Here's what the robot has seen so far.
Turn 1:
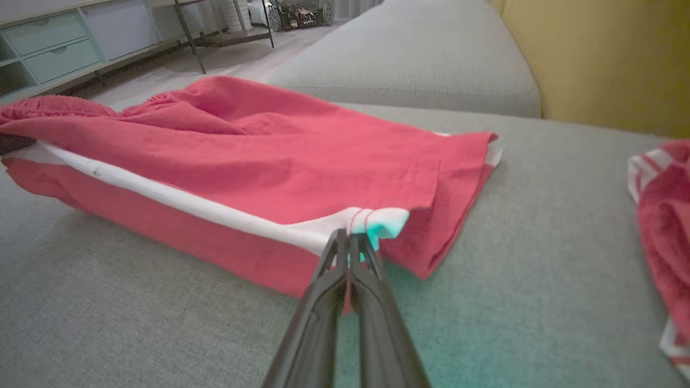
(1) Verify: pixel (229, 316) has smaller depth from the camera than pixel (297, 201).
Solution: Yes.
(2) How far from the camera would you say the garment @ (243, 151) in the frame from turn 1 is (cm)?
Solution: 18.6
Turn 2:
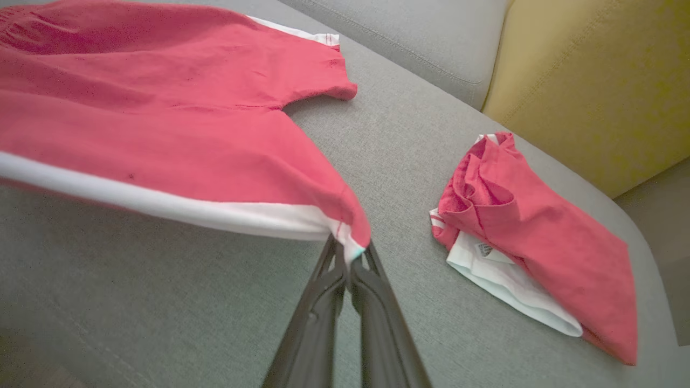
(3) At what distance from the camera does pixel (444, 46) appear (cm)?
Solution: 56.2
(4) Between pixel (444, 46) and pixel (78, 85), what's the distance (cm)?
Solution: 61.5
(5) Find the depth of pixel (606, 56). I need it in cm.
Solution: 37.7
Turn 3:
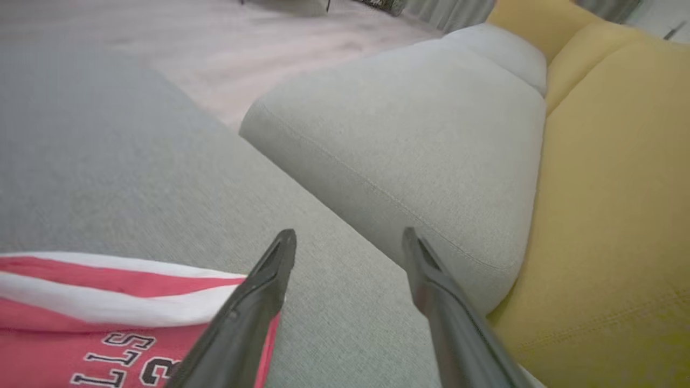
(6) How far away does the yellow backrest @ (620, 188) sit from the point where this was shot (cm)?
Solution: 37.7
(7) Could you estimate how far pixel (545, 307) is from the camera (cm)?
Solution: 37.3
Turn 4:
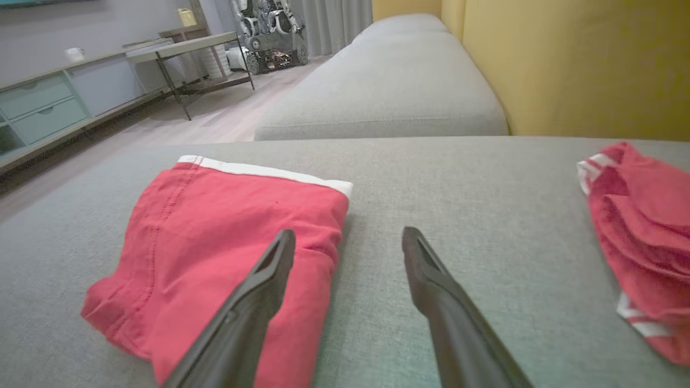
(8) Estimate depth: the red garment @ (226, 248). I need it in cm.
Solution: 17.6
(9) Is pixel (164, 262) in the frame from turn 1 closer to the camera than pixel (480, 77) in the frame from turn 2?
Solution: Yes.
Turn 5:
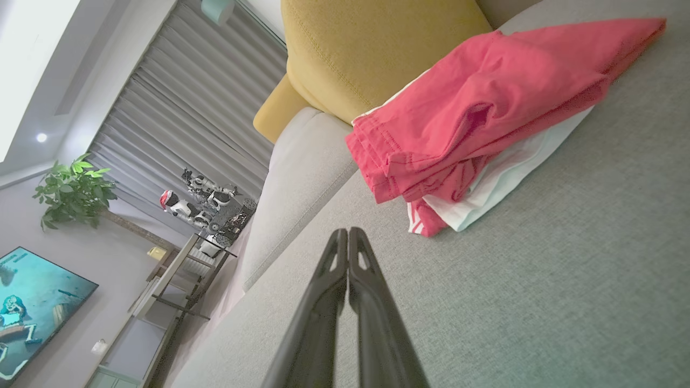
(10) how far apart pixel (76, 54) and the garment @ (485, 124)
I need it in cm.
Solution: 398.6
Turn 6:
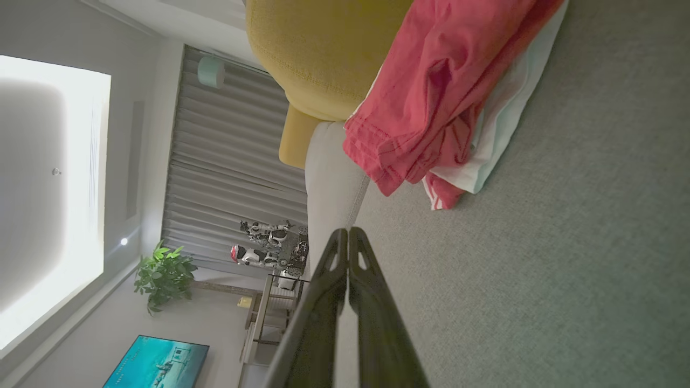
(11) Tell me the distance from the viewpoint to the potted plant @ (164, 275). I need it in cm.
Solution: 322.5
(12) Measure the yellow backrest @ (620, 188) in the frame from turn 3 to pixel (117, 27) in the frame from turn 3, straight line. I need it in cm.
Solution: 172.2
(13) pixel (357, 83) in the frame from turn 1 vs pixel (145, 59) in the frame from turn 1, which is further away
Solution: pixel (145, 59) in the frame from turn 1
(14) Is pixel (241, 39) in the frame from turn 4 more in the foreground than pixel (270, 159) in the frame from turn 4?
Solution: No.
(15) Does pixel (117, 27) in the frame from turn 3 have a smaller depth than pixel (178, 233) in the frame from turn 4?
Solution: No.
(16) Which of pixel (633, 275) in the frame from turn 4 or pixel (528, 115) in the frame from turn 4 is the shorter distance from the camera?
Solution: pixel (633, 275) in the frame from turn 4
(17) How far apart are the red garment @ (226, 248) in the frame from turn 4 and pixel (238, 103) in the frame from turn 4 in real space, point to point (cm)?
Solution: 225.4
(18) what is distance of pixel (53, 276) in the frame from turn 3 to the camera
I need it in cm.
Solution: 16.2
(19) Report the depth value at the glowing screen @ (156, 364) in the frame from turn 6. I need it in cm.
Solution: 248.1
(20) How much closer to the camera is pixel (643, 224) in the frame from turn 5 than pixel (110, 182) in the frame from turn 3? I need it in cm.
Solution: 11.1
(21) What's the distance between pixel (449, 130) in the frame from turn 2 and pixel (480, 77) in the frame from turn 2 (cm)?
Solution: 35.4
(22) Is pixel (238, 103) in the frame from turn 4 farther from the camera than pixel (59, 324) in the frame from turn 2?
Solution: Yes.
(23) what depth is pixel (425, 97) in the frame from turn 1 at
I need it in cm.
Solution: 47.0
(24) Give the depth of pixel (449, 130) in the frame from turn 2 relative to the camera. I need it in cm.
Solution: 33.1
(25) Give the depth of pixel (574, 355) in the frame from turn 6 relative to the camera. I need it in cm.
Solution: 11.7
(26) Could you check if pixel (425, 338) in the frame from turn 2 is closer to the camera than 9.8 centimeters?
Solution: No.
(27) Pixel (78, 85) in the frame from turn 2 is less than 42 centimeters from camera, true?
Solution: Yes.
